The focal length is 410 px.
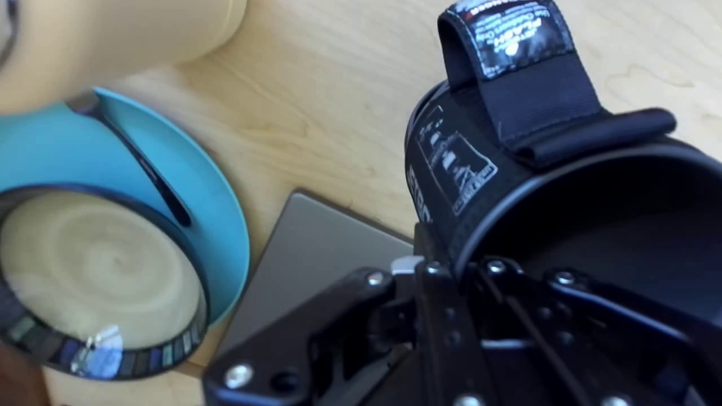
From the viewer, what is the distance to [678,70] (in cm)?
32.6

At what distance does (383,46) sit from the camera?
0.321m

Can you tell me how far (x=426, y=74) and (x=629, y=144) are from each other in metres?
0.225

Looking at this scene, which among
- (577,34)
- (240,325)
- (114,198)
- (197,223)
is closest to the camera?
(577,34)

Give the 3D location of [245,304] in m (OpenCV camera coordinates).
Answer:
(-0.118, 0.100, 0.412)

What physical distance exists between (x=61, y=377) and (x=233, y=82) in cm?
40.4

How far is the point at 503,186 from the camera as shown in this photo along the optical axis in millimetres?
128

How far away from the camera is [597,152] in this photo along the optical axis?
0.122 m

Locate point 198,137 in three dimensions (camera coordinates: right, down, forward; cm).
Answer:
(-14.1, -5.7, 35.4)

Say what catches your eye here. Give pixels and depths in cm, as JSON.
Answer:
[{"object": "blue plate", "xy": [225, 237], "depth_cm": 38.2}, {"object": "dark cup", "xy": [491, 164], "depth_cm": 13.7}, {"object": "bowl", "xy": [102, 265], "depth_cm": 40.0}]

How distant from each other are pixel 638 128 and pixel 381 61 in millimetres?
234

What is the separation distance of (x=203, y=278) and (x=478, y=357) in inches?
13.32

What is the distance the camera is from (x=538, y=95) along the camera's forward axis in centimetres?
13.9

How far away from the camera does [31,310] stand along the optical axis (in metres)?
0.392

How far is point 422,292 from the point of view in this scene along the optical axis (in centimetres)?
10.9

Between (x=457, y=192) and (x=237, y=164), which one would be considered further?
(x=237, y=164)

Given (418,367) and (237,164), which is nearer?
(418,367)

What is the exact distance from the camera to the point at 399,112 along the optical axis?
1.125 feet
